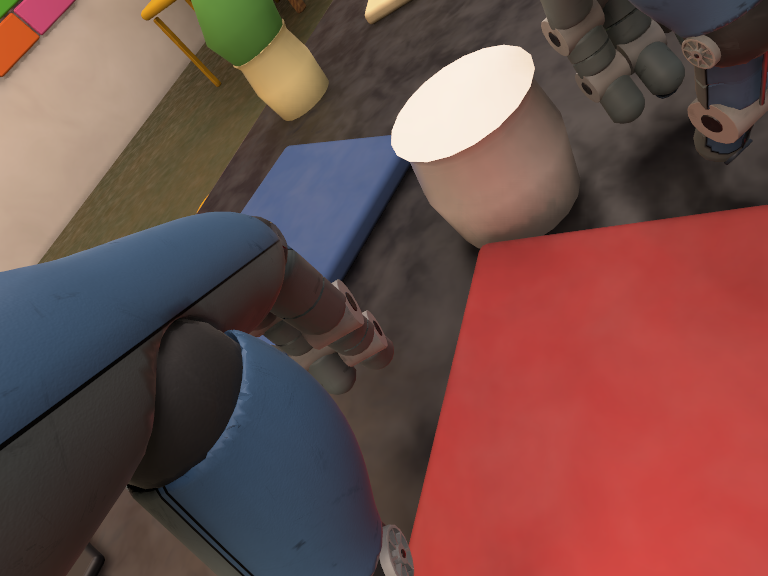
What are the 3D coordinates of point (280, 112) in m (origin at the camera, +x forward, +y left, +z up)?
(0.747, 0.151, 0.256)

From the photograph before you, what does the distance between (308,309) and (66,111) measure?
11.971 ft

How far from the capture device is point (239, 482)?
0.360 ft

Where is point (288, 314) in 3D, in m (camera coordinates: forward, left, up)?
(0.225, 0.042, -0.012)

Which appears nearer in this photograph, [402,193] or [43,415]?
[43,415]

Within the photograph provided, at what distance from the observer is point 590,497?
0.235 m

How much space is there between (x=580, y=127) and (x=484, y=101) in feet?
0.413

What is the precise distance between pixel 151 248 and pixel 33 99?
367.7cm

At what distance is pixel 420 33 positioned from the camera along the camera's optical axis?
668mm

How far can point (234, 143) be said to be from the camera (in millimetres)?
2249

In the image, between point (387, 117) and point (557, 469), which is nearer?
point (557, 469)

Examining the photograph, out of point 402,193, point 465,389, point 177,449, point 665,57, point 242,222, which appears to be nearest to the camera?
point 177,449

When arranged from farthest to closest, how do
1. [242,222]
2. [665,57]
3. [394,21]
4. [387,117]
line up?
1. [394,21]
2. [387,117]
3. [665,57]
4. [242,222]

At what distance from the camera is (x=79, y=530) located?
0.082 metres

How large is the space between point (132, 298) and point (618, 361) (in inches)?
9.25

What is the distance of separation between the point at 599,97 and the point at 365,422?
0.893 feet

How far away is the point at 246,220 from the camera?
0.178 m

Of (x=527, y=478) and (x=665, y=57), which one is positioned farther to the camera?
(x=665, y=57)

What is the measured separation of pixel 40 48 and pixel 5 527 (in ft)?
12.618

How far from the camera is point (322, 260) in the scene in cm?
46.4

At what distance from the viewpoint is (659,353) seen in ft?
0.829

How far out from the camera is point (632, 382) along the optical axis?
9.93 inches

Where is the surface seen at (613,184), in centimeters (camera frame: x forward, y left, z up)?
(35.7, -16.0, 7.2)
